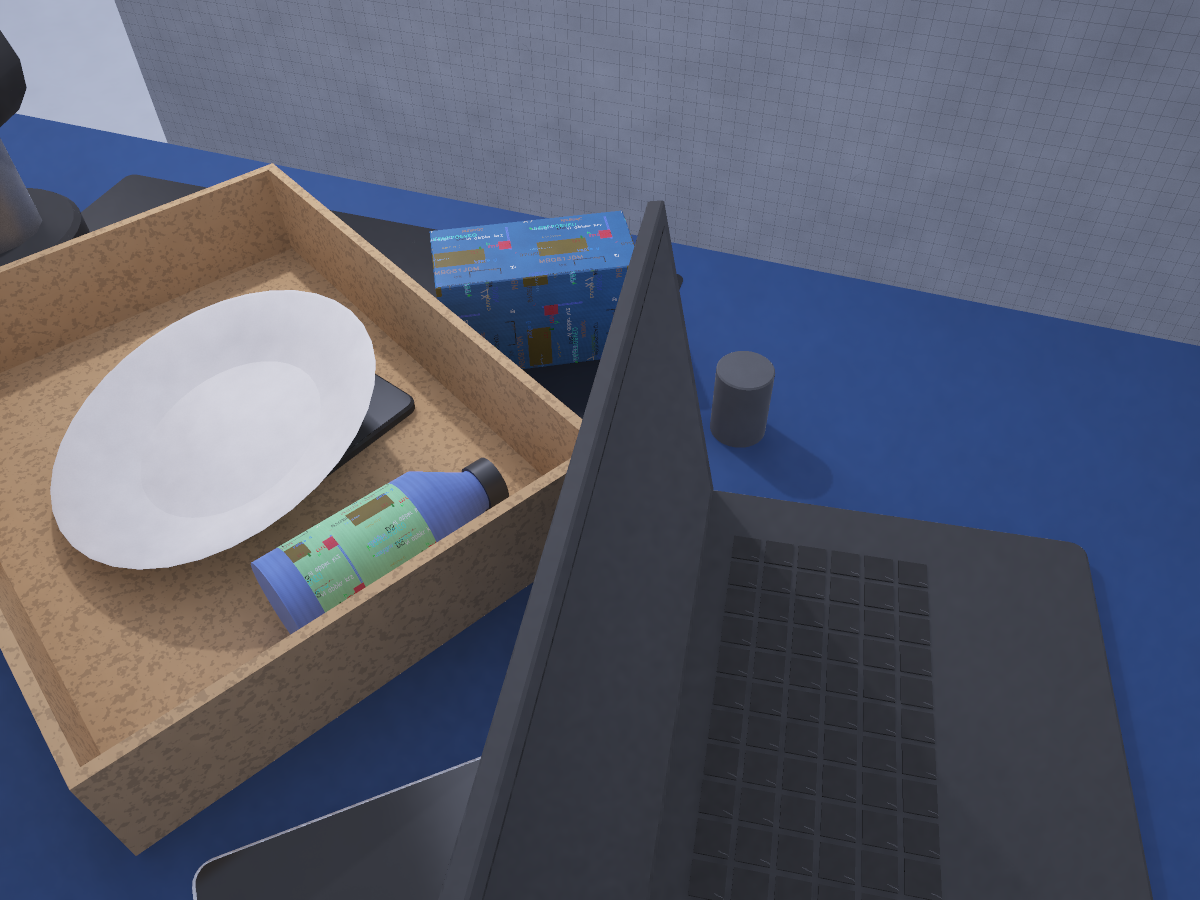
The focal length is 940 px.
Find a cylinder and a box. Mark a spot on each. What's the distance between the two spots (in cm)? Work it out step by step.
Cylinder: pixel (741, 398), depth ≈ 58.8 cm
Box: pixel (536, 283), depth ≈ 62.2 cm
Gap in the image plane ≈ 15.3 cm
Depth gap = 62.2 - 58.8 = 3.4 cm
Total distance = √(gap in the image plane² + depth gap²) = √(15.3² + 3.4²) = 15.7 cm
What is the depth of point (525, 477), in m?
0.601
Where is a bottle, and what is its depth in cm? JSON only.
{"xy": [372, 539], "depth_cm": 49.6}
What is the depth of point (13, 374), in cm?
67.1
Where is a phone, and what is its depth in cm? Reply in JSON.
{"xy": [353, 849], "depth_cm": 43.7}
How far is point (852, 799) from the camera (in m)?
0.447
